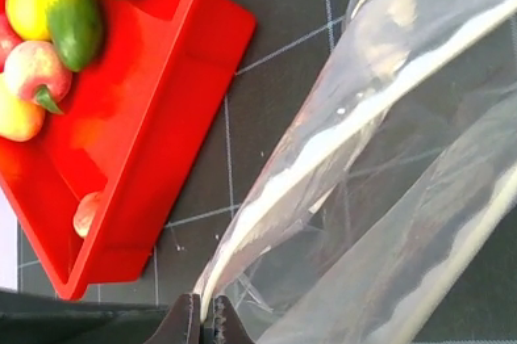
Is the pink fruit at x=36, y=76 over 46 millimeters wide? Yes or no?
Yes
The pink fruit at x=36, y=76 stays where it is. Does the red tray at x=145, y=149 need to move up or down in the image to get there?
Up
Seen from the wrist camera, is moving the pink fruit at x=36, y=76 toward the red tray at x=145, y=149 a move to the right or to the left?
Right
